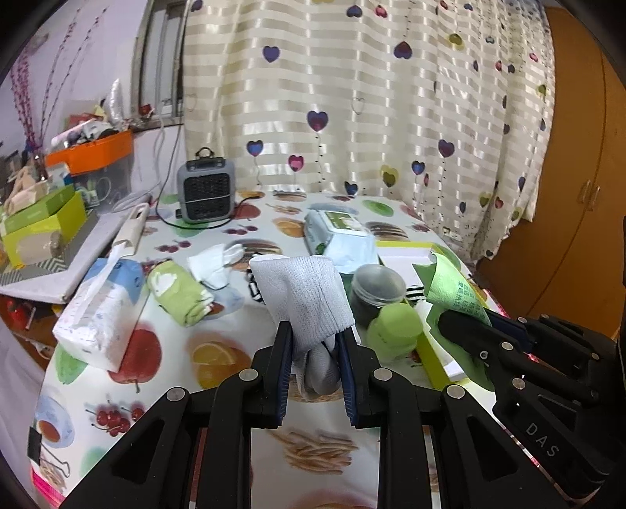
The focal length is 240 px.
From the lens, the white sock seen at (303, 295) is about 105 mm away.
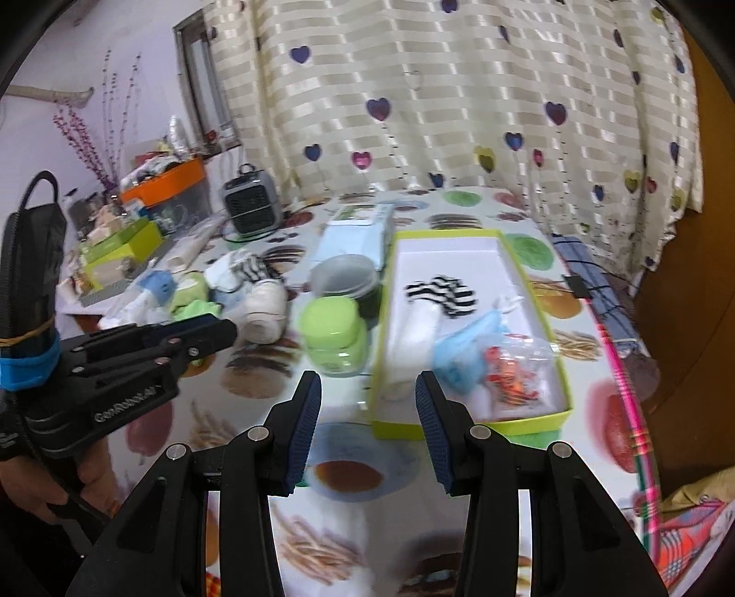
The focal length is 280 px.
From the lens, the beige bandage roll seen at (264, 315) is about 282 mm away.
